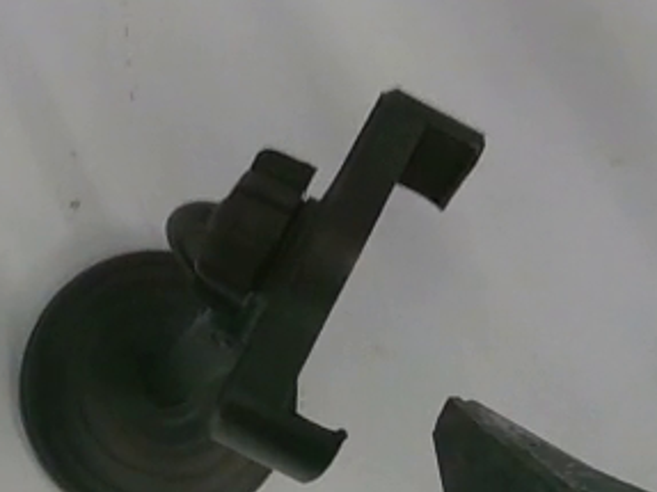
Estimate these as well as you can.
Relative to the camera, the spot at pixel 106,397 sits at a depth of 34 centimeters.
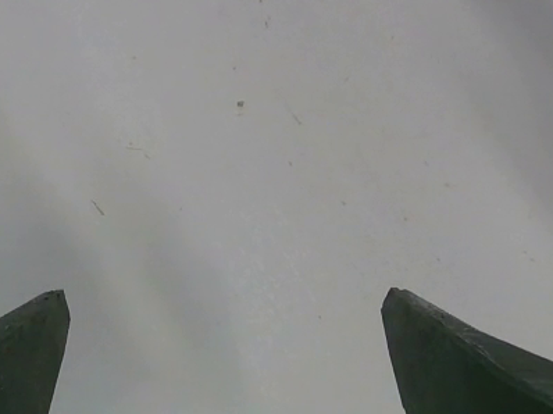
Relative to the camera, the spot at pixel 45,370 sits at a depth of 13 centimeters.
